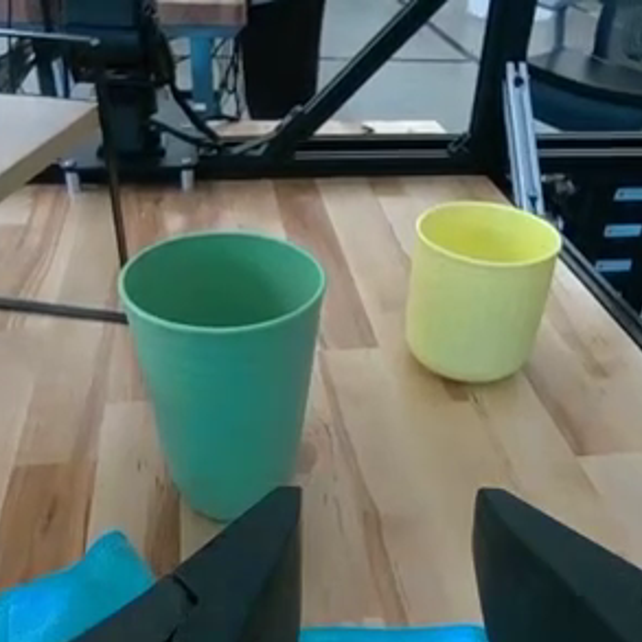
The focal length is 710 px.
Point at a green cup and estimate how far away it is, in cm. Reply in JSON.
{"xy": [222, 360], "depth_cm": 27.2}
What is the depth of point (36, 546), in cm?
33.0
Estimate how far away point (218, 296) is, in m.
0.339
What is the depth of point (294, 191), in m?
0.688
